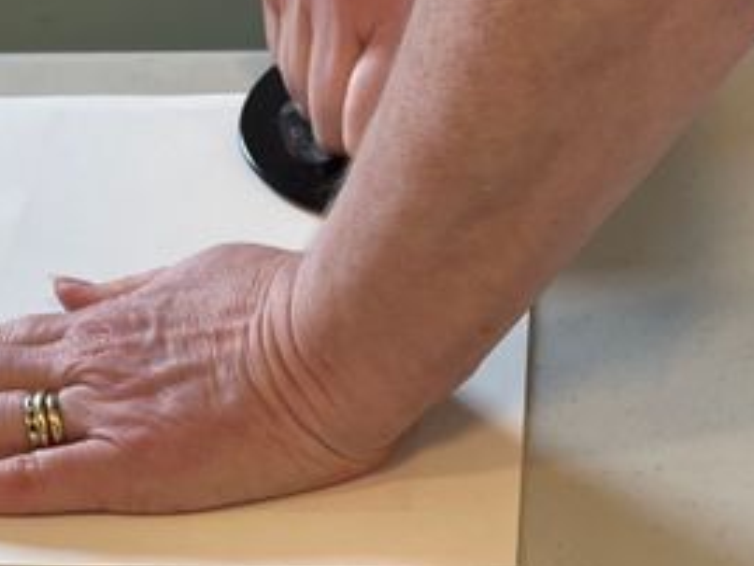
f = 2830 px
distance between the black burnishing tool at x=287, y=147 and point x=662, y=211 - 0.152 m
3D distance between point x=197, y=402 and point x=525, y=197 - 0.151 m
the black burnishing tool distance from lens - 1.118 m
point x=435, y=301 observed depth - 0.922 m
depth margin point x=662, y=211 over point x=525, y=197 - 0.187 m
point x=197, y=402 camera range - 0.974 m
